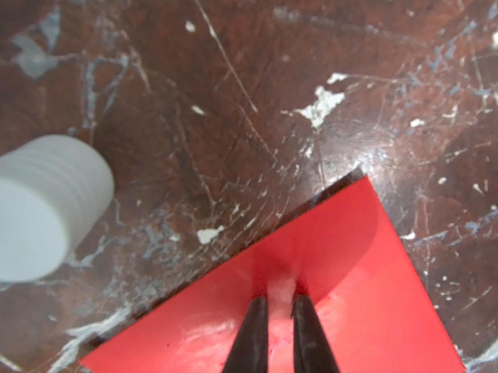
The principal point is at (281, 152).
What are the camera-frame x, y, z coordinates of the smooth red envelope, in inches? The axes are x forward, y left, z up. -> (3.6, -0.8, -1.2)
